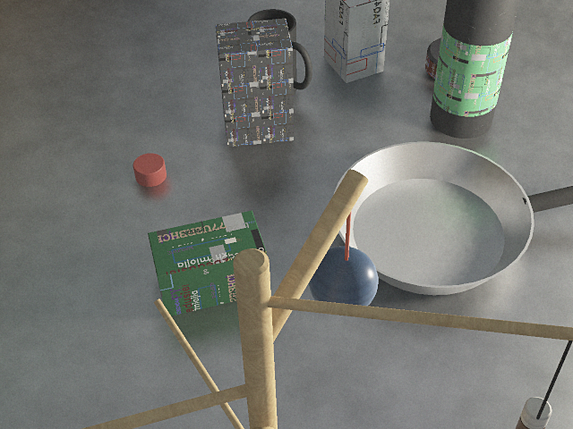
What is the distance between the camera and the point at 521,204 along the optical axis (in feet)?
3.256

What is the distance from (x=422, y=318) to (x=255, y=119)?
0.758 metres

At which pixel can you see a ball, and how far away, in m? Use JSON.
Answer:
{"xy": [345, 278], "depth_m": 0.481}

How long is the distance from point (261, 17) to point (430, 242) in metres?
0.409

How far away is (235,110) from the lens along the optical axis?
1.079 meters

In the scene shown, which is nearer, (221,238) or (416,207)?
(221,238)

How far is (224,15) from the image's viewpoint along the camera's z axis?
1.343 meters

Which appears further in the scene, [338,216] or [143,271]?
[143,271]

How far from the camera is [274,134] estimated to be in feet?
3.670

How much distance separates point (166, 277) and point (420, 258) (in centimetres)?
30.8

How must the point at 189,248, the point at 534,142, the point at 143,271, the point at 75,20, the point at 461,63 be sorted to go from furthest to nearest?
1. the point at 75,20
2. the point at 534,142
3. the point at 461,63
4. the point at 143,271
5. the point at 189,248

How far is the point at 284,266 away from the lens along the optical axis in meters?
0.979

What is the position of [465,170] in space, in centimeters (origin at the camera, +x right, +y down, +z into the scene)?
(23.1, -5.7, 105.4)

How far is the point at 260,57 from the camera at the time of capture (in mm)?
1022

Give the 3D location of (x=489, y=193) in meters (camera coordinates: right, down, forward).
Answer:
(0.258, -0.027, 1.037)

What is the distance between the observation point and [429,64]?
47.66 inches

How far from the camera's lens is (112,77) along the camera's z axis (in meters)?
1.236

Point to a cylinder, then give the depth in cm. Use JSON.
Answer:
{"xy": [149, 170], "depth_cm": 106.2}

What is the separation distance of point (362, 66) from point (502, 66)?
22.6 centimetres
